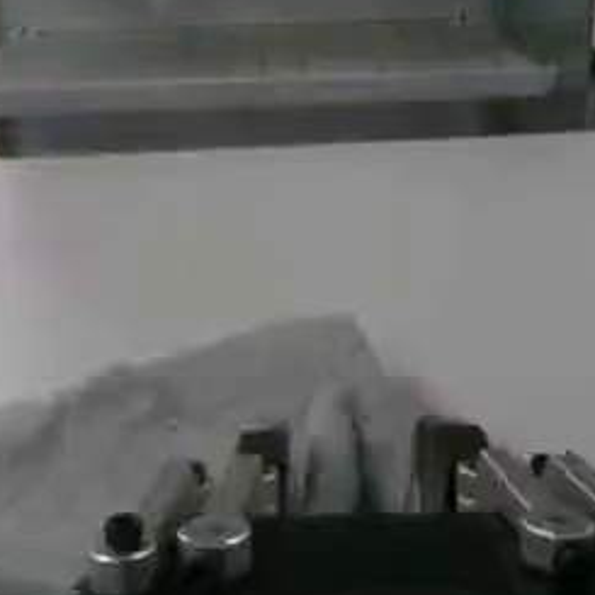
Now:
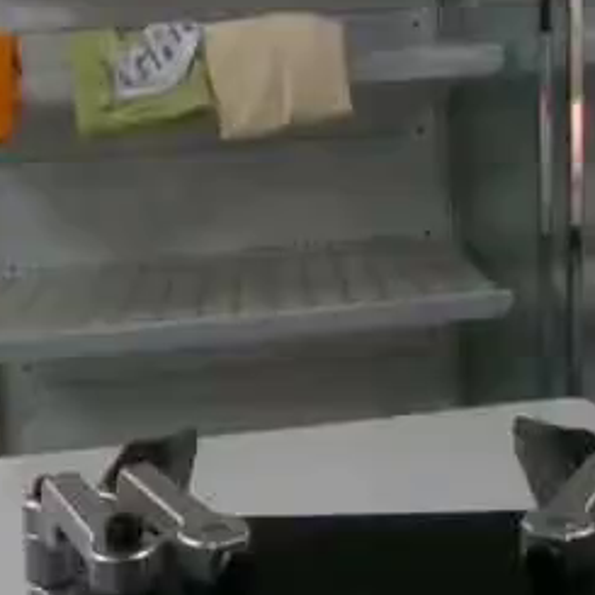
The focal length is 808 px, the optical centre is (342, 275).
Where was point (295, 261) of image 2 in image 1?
[323, 34]
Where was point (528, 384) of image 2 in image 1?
hidden
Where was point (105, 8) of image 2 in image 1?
out of view
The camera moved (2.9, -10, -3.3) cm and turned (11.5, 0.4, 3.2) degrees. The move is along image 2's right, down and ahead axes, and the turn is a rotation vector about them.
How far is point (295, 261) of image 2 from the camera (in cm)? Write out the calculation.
In image 1: (323, 34)
Lens distortion: small
Corrected for the turn = (323, 34) rotated by (-11.5, -0.4, -3.2) degrees = (310, 204)
Shift in y = 204 - 261 = -57 px
Pixels from centre = 204 - 275 = -71 px
Depth = (focal length × move down - pixels from centre × move ahead) / shift = (808 × (-10) - (-71) × (-3.3)) / (-57) = (-8080 - 234.3) / (-57) = -8314.3 / (-57) = 145.9 cm
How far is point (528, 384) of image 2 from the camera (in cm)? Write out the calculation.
In image 1: hidden, so can't triangulate
Depth by eye ≈ 122.4 cm
